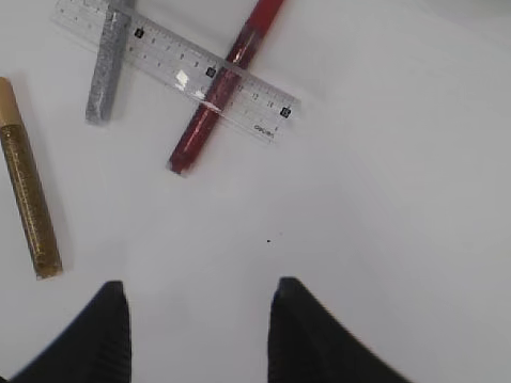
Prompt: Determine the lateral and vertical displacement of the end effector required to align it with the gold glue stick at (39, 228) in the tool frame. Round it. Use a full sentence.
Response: To line the gripper up with the gold glue stick at (39, 228) in its own frame, it should move 9 centimetres to the left and 9 centimetres down.

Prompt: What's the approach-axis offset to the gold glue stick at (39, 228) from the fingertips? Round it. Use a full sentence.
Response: The fingertips would draw level with the gold glue stick after a forward move of 19 centimetres.

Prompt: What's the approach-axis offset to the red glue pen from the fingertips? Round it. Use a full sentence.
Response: The fingertips would draw level with the red glue pen after a forward move of 21 centimetres.

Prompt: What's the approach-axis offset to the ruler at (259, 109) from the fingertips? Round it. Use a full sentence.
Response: The fingertips would draw level with the ruler after a forward move of 19 centimetres.

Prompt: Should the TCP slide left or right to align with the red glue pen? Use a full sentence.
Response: In this image, the red glue pen sits on the gripper's right.

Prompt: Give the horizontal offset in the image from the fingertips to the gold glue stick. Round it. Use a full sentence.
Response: In the left-right direction, the gold glue stick is displaced from the claw by 9 centimetres to the left.

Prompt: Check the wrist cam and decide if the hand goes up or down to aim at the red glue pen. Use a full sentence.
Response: Pointing the TCP at the red glue pen means moving it in the image up.

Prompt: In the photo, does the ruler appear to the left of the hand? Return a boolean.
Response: false

